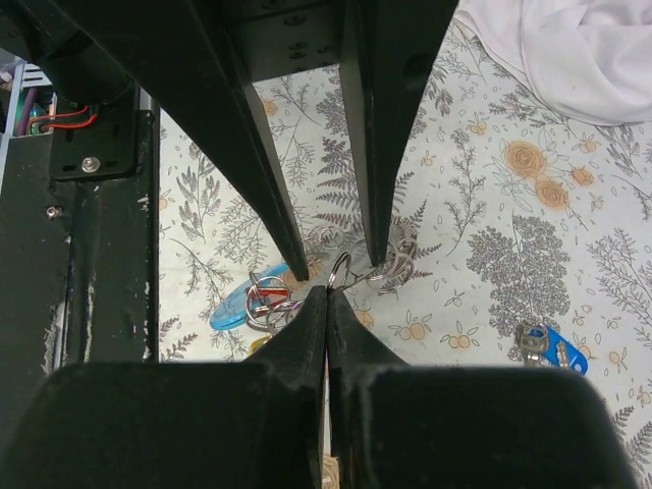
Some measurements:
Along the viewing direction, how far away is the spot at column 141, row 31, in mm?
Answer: 72 mm
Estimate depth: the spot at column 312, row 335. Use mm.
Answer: 97 mm
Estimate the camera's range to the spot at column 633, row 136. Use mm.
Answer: 387 mm
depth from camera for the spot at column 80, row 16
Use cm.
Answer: 6.6 cm
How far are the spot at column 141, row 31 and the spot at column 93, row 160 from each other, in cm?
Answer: 31.5 cm
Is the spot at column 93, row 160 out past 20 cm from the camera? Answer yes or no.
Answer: yes
